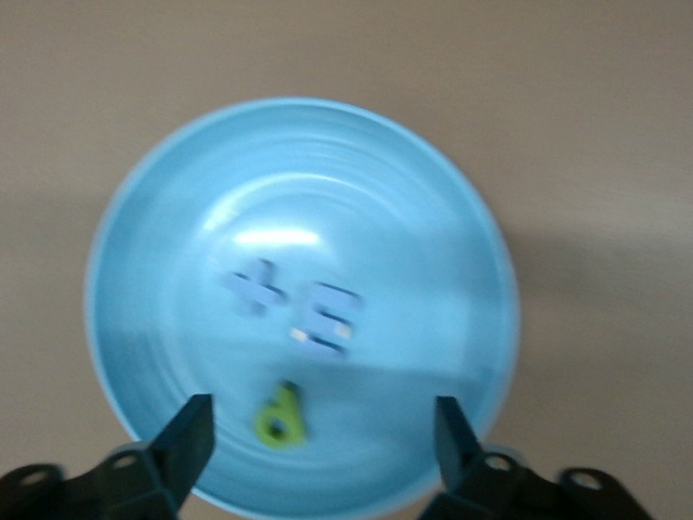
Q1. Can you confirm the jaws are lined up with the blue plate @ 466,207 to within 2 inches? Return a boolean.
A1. False

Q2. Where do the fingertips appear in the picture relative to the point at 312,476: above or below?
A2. The fingertips appear above the point at 312,476 in the picture.

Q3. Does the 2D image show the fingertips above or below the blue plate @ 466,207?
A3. In the 2D image, the fingertips are below the blue plate @ 466,207.

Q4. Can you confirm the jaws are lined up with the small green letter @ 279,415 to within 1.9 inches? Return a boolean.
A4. True

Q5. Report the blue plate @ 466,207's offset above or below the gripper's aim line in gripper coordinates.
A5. The gripper should go 8.5 centimeters up.

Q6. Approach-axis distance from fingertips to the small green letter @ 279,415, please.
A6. I'd say 4.8 centimeters.

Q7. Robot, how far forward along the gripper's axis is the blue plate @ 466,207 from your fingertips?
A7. Approx. 3.0 centimeters.

